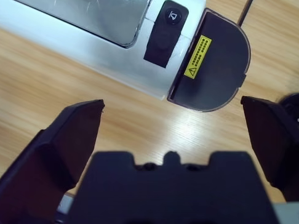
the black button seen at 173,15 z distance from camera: 137 mm
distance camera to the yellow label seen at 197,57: 191 mm
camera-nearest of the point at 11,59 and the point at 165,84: the point at 165,84
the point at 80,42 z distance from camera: 157 mm
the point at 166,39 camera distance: 141 mm
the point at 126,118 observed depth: 378 mm
